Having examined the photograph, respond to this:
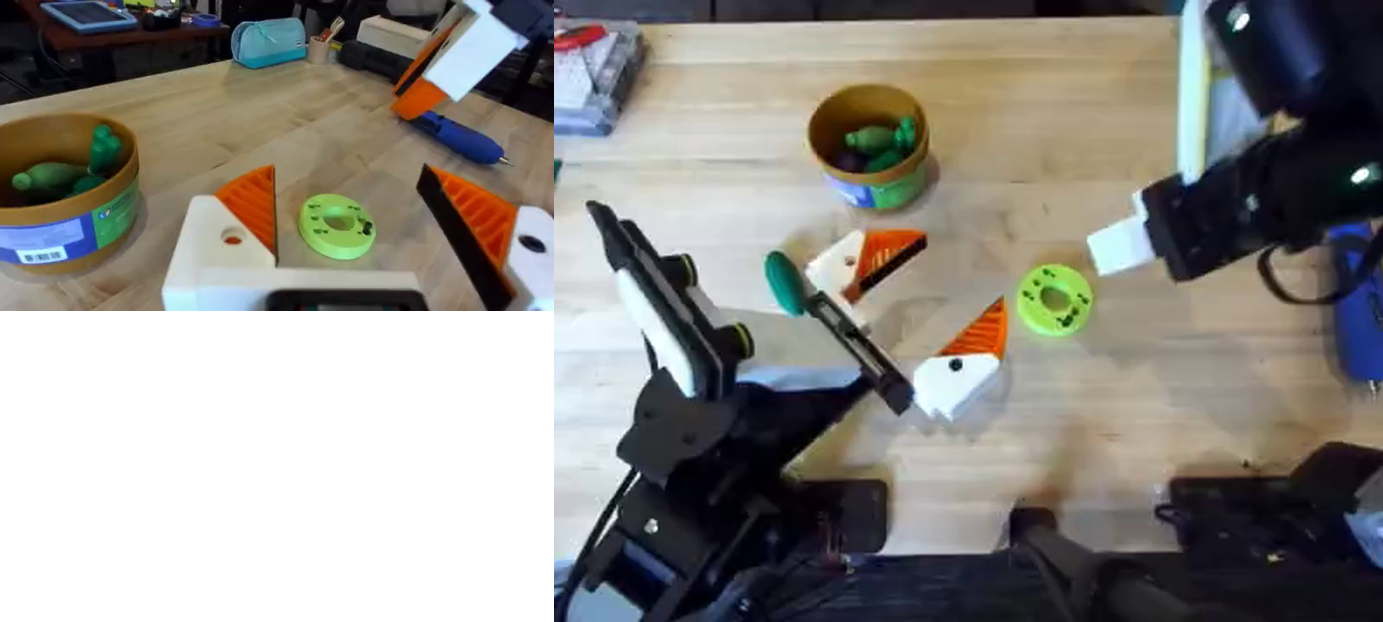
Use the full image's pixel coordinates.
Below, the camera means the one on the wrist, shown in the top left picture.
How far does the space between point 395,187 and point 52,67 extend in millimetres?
2255

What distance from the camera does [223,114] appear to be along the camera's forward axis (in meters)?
0.567

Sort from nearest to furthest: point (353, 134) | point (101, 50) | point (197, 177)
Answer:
point (197, 177)
point (353, 134)
point (101, 50)

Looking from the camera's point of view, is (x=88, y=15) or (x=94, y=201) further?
(x=88, y=15)

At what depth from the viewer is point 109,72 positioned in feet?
4.276

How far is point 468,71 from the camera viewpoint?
0.763 ft

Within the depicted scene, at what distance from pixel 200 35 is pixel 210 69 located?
848 millimetres

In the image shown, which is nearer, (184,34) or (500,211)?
(500,211)

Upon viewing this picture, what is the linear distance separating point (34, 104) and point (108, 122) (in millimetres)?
302

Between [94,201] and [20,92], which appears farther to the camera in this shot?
[20,92]

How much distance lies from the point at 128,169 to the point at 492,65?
0.293 m

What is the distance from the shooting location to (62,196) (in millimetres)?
312

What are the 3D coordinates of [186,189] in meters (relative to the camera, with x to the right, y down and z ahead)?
(-0.112, 0.039, 0.401)

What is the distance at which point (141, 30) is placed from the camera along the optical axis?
132.0 cm

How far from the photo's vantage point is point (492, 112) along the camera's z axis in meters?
0.751

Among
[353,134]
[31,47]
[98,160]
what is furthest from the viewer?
[31,47]

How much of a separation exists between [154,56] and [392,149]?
97.12 inches

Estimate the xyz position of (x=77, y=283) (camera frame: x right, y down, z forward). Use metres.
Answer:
(-0.179, 0.114, 0.287)

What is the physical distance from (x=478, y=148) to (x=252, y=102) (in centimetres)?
41.0

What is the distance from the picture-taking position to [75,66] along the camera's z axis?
2.070 meters

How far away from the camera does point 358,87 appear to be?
760mm

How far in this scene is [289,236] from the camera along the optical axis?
1.188ft

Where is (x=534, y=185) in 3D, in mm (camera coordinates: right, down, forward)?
(430, 46, 521)
